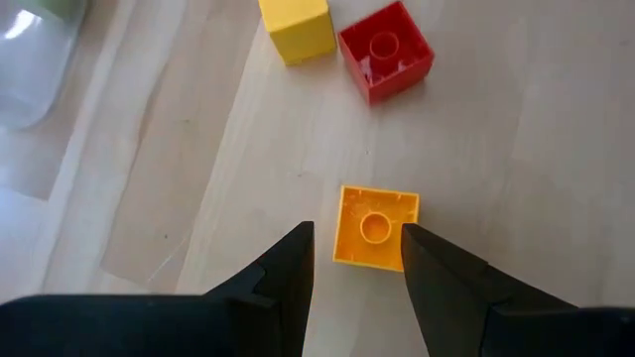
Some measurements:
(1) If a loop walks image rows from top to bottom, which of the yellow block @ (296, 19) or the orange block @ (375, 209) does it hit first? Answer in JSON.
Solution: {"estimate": "the yellow block"}
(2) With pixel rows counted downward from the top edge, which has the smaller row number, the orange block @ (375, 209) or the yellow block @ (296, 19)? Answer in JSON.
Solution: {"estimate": "the yellow block"}
